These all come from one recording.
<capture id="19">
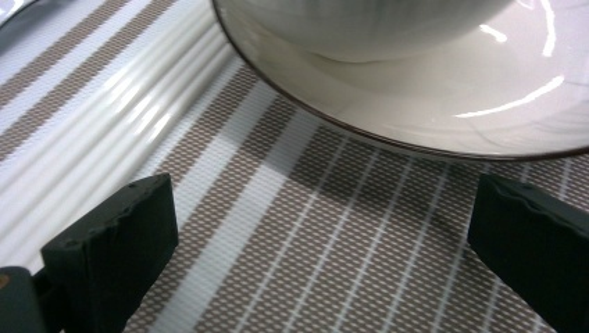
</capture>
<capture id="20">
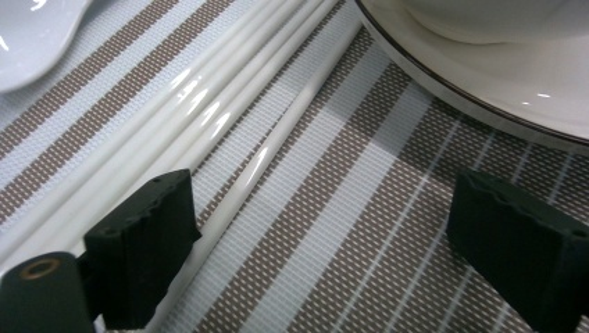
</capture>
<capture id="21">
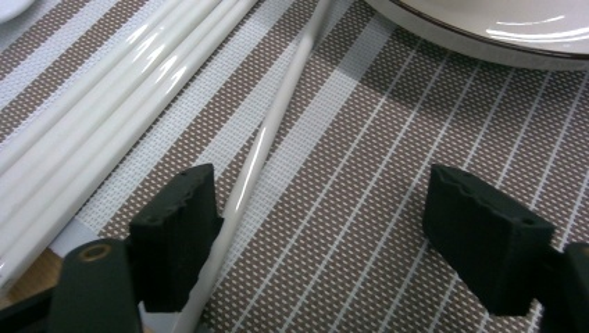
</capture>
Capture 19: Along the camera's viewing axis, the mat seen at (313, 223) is 103 millimetres out.
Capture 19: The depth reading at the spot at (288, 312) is 91 millimetres.
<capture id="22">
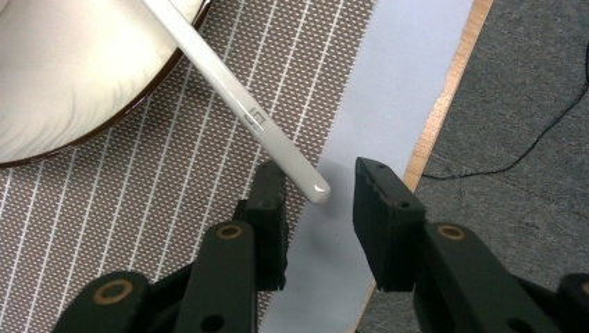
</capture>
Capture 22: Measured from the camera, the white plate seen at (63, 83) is 121 millimetres away.
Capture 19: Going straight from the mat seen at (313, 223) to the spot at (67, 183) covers 90 millimetres.
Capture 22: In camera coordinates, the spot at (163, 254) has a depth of 133 millimetres.
